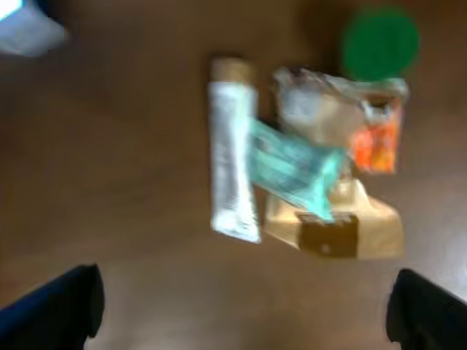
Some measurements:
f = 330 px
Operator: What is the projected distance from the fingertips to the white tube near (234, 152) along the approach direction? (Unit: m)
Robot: 0.277
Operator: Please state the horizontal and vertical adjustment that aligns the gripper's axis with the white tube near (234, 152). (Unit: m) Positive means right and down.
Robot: -0.008, 0.071
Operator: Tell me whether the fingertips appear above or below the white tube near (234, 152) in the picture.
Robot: below
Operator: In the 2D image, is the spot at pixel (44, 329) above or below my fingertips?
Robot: below
